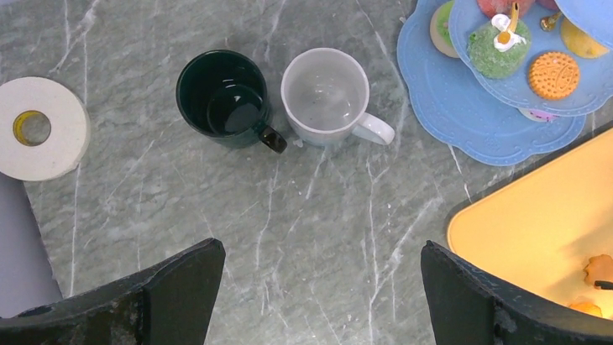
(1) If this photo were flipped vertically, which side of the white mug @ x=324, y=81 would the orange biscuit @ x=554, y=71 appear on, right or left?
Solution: Right
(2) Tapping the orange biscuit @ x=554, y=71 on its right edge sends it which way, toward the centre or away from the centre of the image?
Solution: Toward the centre
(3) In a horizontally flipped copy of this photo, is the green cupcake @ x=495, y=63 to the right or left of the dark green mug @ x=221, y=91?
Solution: Left
